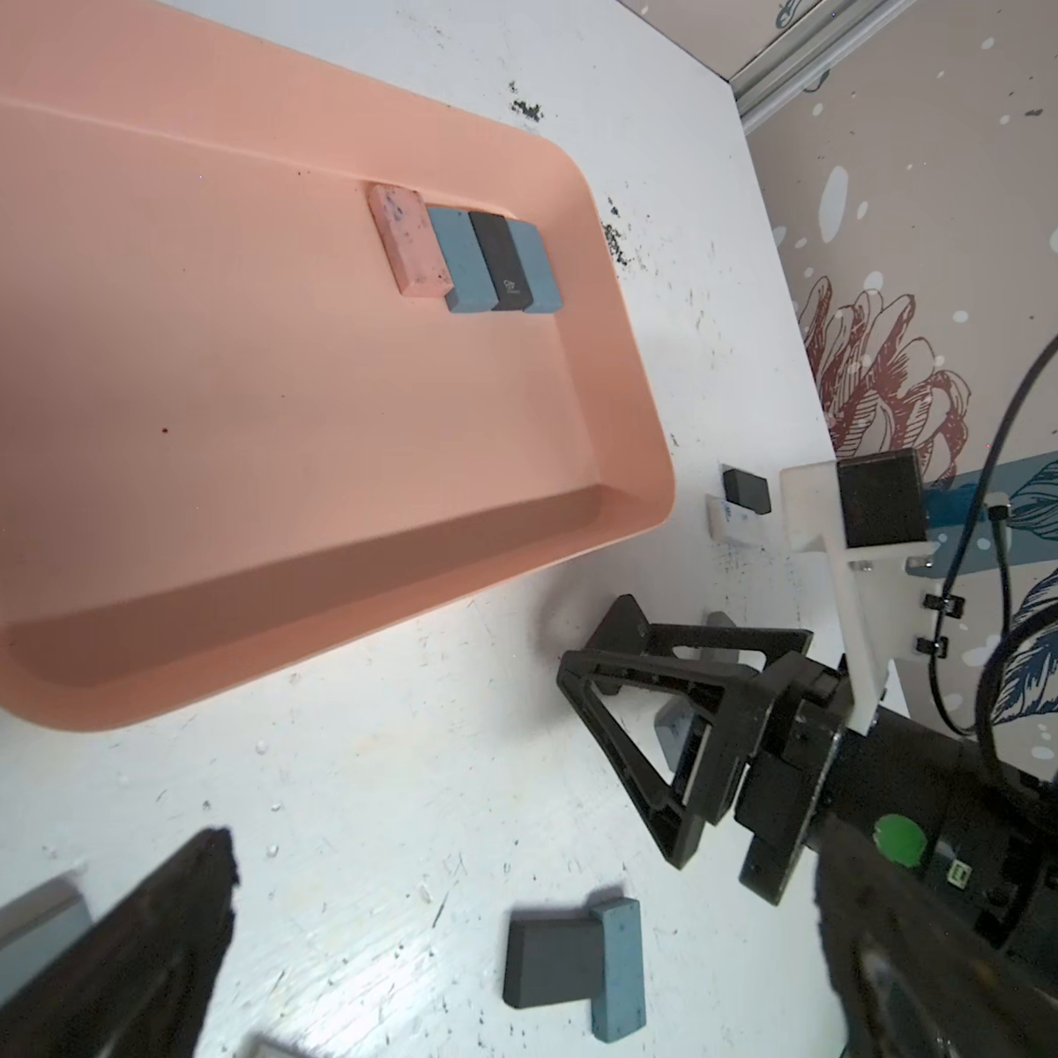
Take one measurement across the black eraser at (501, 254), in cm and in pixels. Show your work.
Actual size: about 4.8 cm
Edge pixels: (490, 213), (516, 310)
Size in pixels = sqrt((516 - 490)^2 + (310 - 213)^2) = 100 px
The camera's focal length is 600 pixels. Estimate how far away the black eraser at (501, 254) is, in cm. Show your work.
Distance from the camera = focal length * actual size / size in pixels = 600 * 4.8 / 100 = 28.8 cm
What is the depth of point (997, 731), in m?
0.55
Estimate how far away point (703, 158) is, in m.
0.52
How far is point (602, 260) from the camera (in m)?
0.31
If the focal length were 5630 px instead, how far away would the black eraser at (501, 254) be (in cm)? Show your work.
Distance from the camera = focal length * actual size / size in pixels = 5630 * 4.8 / 100 = 270.2 cm
